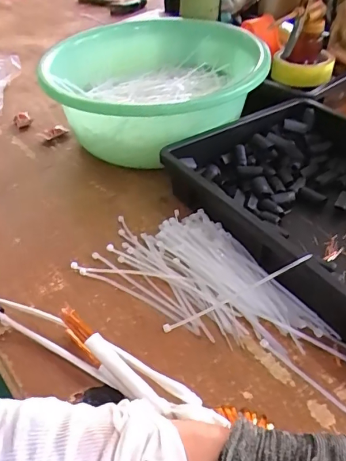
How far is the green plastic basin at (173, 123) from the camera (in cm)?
66.3
